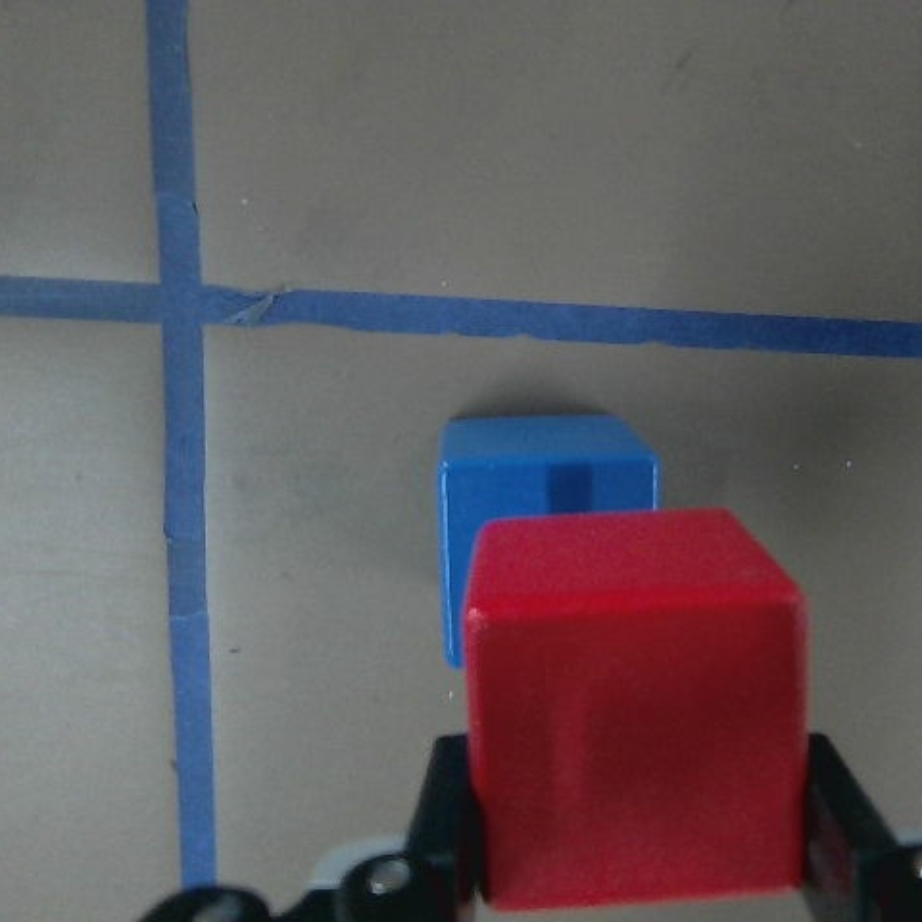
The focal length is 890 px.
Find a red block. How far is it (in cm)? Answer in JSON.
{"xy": [634, 638], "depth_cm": 12.7}
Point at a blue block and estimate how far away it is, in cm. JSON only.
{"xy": [508, 465], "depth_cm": 19.5}
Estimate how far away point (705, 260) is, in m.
0.24
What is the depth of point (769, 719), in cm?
12.9
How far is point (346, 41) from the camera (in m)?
0.22
